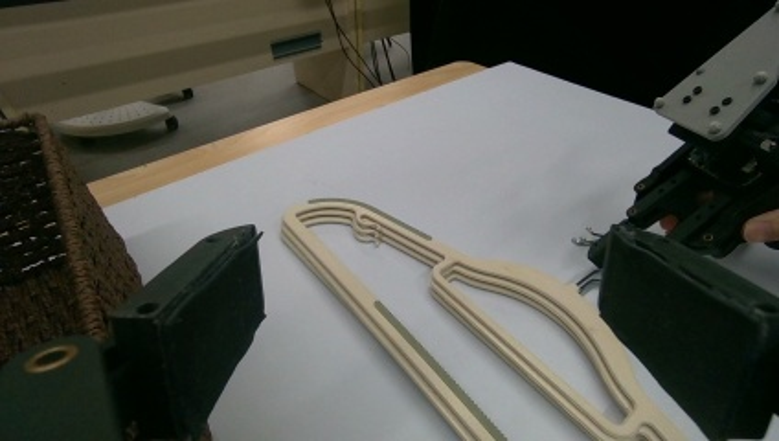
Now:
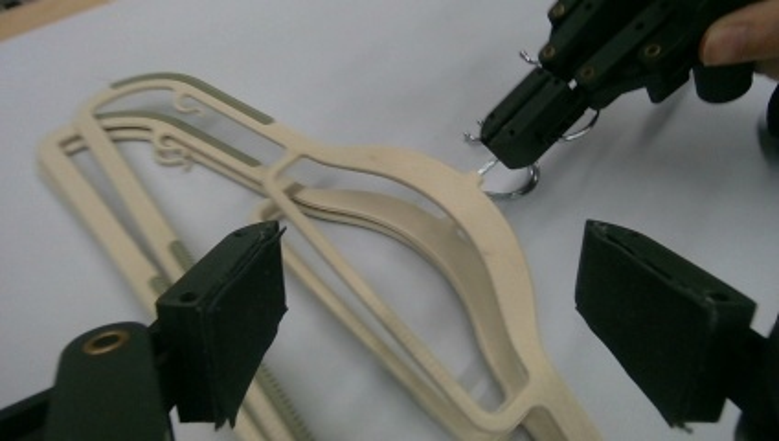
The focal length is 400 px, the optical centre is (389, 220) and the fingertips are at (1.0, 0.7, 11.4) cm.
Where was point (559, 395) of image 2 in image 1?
[658, 416]
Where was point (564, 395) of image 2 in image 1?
[662, 416]
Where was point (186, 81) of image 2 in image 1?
[363, 206]
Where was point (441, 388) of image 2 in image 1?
[579, 406]
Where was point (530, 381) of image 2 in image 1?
[637, 406]
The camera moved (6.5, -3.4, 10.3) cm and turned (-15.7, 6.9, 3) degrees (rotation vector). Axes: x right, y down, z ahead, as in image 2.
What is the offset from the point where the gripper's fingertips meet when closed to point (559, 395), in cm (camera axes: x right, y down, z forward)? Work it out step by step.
Same point in image 1: (658, 416)
Lens distortion: small
Corrected for the turn = (658, 416) rotated by (15.7, -6.9, -3) degrees = (581, 275)
Parallax in y = 275 - 395 = -120 px
Pixels from centre = 275 - 220 = 55 px
Depth = (focal length * move down - pixels from centre * move ahead) / parallax = (400 * (-3.4) - 55 * 10.3) / (-120) = (-1360 - 566.5) / (-120) = -1926.5 / (-120) = 16.1 cm
Right of the camera = (x - centre x) * depth / focal length = (559 - 389) * 16.1 / 400 = 6.8 cm
Down from the camera = (y - centre y) * depth / focal length = (395 - 220) * 16.1 / 400 = 7.0 cm
From the fingertips = (right, down, depth) - fingertips = (6.8, 7.0, 16.1) - (1.0, 0.7, 11.4) = (5.8, 6.3, 4.7) cm
Between the fingers? no
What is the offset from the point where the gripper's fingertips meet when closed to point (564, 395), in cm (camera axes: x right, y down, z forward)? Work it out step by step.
Same point in image 1: (662, 416)
Lens distortion: small
Corrected for the turn = (662, 416) rotated by (15.7, -6.9, -3) degrees = (584, 274)
Parallax in y = 274 - 395 = -121 px
Pixels from centre = 274 - 220 = 54 px
Depth = (focal length * move down - pixels from centre * move ahead) / parallax = (400 * (-3.4) - 54 * 10.3) / (-121) = (-1360 - 556.2) / (-121) = -1916.2 / (-121) = 15.8 cm
Right of the camera = (x - centre x) * depth / focal length = (564 - 389) * 15.8 / 400 = 6.9 cm
Down from the camera = (y - centre y) * depth / focal length = (395 - 220) * 15.8 / 400 = 6.9 cm
From the fingertips = (right, down, depth) - fingertips = (6.9, 6.9, 15.8) - (1.0, 0.7, 11.4) = (5.9, 6.2, 4.4) cm
Between the fingers? no
